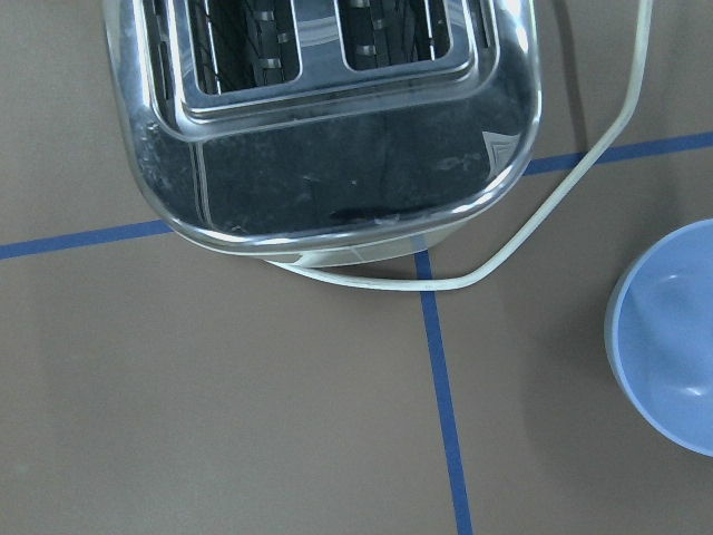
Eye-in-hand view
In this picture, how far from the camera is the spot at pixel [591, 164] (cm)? 33.7 cm
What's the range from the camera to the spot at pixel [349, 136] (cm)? 18.1 cm
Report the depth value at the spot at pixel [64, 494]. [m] 0.368 m
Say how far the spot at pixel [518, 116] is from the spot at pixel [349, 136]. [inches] 2.3 in
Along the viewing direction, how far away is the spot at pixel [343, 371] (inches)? 14.1 in
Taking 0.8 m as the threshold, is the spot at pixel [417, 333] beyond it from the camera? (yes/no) no
